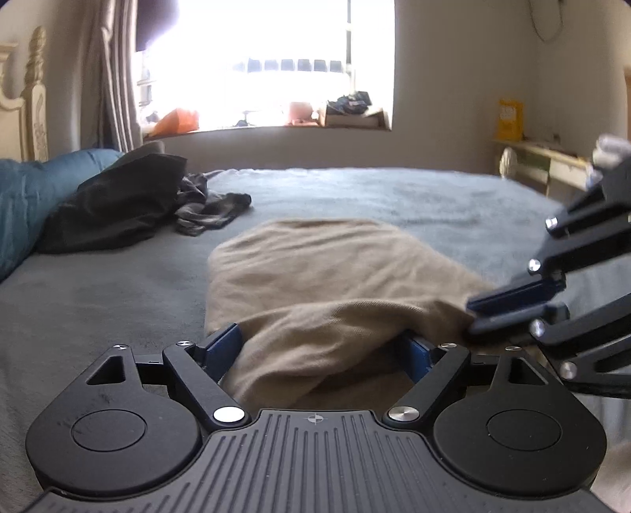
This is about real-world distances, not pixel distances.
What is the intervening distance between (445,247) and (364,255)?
16.9 cm

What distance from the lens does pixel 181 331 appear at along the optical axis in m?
0.222

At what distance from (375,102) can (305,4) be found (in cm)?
107.0

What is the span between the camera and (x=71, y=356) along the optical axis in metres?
0.176

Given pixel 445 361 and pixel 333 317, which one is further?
pixel 333 317

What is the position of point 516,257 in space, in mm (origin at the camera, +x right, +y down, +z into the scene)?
(280, -4, 348)

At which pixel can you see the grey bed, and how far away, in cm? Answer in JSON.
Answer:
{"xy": [98, 296], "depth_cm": 25.7}

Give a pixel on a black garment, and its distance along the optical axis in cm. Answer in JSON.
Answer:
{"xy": [118, 200], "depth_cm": 41.6}

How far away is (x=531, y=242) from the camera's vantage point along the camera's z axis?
0.396m

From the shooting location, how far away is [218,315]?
0.177 meters

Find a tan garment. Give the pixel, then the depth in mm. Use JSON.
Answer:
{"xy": [335, 268], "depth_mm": 241}

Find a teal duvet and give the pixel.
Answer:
(23, 205)

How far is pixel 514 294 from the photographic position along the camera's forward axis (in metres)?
0.122

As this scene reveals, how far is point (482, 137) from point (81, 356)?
78.30 inches

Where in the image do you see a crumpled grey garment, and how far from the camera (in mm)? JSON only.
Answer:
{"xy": [212, 209], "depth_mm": 484}

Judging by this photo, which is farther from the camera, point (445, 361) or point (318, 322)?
point (318, 322)

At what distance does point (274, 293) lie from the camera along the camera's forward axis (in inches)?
8.00

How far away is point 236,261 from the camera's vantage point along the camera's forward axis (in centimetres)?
23.7

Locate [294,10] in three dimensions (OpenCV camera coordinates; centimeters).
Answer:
(-17.2, -192.5, 167.7)

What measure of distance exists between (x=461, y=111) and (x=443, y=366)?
184.1cm

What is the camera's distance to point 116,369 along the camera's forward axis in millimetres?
77

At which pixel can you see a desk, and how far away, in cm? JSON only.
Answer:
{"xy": [552, 161], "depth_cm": 115.4}

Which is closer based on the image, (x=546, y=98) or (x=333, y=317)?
(x=333, y=317)
